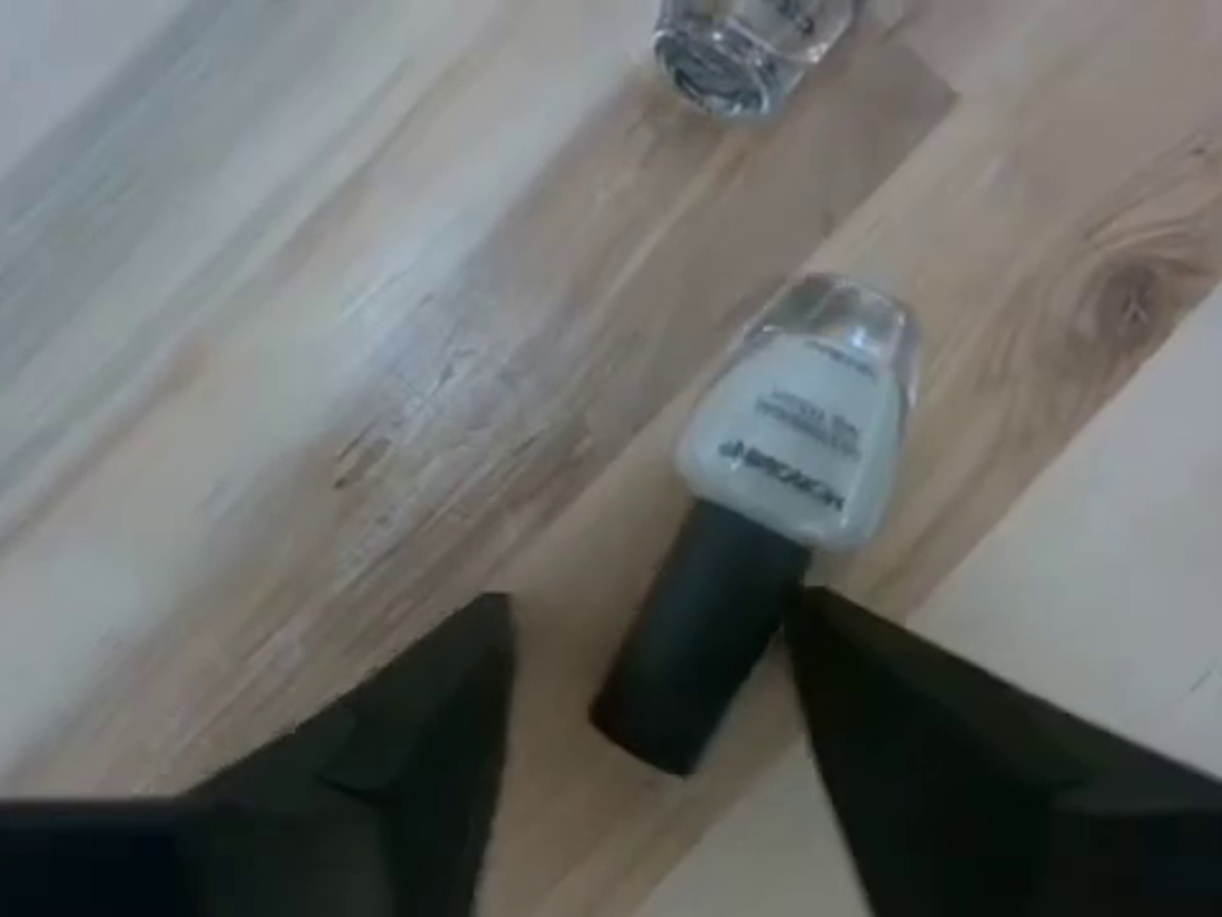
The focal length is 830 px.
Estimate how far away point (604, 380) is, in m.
0.108
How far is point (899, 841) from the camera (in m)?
0.078
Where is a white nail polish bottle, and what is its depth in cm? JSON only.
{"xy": [793, 441], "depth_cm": 9.4}
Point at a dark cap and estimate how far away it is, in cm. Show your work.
Location: (729, 576)
Edge pixels: (639, 755), (757, 524)
Size in the image = sqrt((757 - 639)^2 + (755 - 524)^2) = 259 px
Physical size: about 3.2 cm
Distance = focal length * physical size / size in the image = 830 * 3.2 / 259 = 10.3 cm
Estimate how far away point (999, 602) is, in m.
0.108
